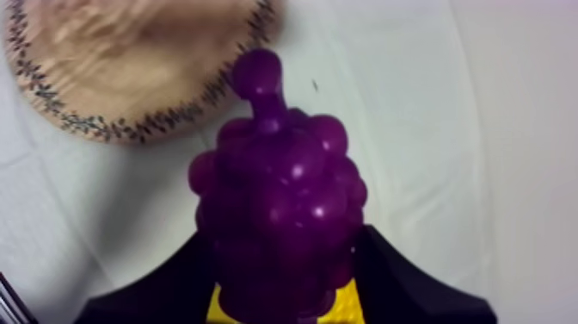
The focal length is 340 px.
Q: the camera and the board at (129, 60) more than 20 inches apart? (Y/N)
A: N
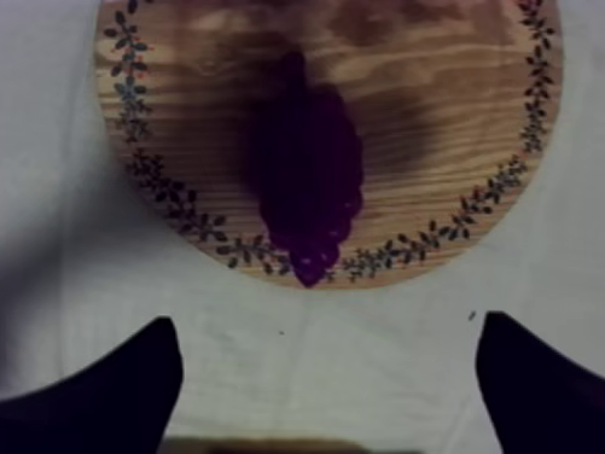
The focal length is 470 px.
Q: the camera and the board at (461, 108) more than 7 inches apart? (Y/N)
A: Y
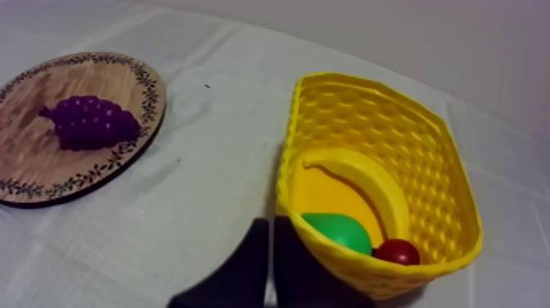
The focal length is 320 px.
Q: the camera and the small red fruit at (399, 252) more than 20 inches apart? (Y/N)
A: N
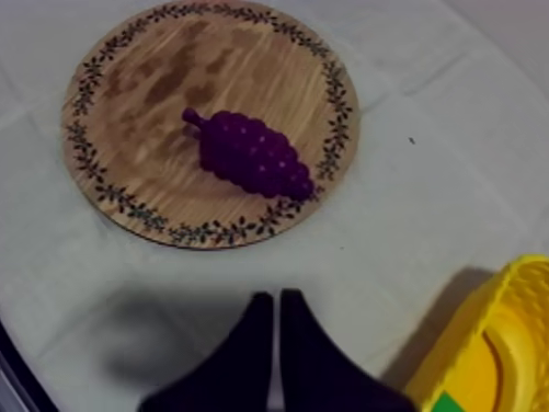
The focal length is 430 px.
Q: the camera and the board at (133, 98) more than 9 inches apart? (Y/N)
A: Y
